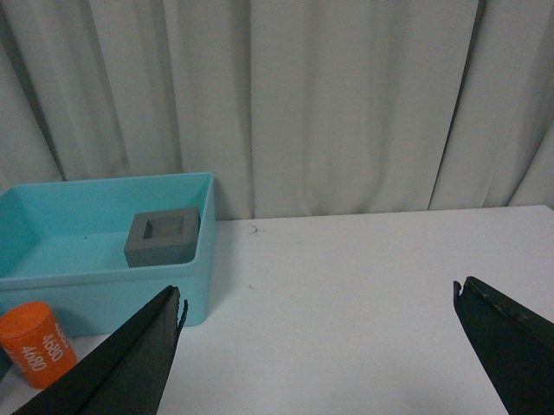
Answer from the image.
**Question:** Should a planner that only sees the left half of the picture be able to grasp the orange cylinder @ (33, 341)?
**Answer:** yes

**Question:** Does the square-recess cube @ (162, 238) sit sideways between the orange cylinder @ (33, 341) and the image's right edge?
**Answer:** yes

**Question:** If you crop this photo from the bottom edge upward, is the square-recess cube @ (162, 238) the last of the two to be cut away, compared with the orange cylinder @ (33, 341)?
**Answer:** yes

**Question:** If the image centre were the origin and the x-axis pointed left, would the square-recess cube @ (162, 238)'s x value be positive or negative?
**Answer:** positive

